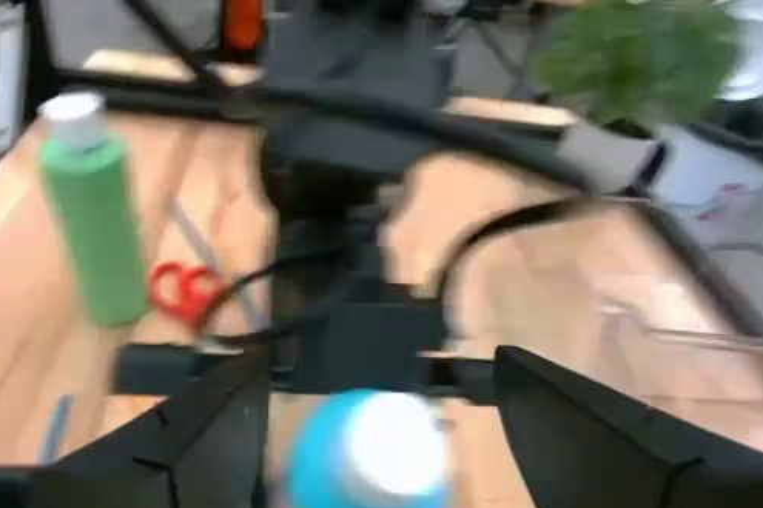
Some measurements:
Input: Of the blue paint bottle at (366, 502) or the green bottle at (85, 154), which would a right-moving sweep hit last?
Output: The blue paint bottle.
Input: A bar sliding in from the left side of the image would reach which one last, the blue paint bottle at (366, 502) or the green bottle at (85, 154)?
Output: The blue paint bottle.
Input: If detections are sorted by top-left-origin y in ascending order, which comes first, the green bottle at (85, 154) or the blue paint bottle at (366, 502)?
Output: The green bottle.
